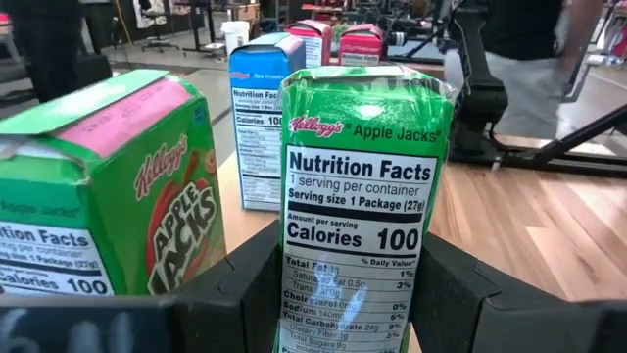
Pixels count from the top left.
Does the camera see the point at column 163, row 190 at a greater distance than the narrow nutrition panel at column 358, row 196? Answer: Yes
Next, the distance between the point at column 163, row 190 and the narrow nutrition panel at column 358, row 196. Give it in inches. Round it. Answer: 3
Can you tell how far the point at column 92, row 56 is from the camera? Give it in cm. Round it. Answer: 283
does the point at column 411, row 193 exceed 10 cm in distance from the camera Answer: No
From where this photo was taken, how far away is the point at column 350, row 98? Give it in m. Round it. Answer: 0.07
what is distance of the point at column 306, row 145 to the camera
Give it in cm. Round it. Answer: 8
